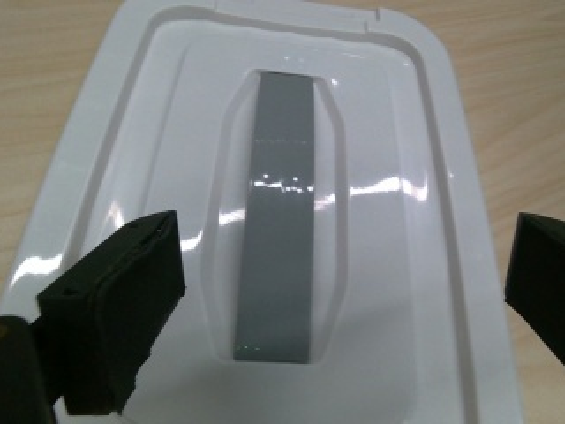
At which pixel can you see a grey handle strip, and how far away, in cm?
(283, 212), 13.8 cm

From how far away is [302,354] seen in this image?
123 mm

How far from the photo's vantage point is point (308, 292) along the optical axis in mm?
129

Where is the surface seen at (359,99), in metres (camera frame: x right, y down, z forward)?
(0.036, -0.053, 0.179)

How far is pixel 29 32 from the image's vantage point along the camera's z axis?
0.188 meters

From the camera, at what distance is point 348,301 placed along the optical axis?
0.134m

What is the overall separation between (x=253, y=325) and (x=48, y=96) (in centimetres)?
13.5

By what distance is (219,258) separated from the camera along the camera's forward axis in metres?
0.135

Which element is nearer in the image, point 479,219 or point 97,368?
point 97,368

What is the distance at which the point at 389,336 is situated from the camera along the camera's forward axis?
129 millimetres

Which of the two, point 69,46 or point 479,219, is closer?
point 479,219

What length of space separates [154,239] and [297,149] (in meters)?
0.083

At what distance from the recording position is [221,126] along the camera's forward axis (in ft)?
0.539

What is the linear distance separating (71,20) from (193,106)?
3.34 inches

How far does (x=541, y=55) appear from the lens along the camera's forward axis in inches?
8.55

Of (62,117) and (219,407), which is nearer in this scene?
(219,407)

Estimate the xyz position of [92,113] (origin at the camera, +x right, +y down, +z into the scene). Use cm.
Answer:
(-7.7, -4.0, 16.1)

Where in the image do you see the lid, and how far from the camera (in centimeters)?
[202, 106], 16.9 centimeters

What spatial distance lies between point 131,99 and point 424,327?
150 mm
